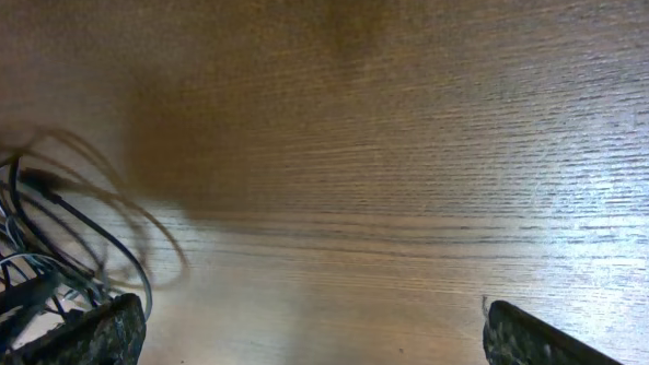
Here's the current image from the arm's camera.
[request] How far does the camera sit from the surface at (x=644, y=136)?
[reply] approximately 13.0 cm
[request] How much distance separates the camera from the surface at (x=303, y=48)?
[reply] approximately 14.4 cm
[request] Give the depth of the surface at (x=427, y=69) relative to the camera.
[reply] approximately 13.7 cm
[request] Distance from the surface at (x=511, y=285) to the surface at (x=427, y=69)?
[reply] approximately 12.4 cm
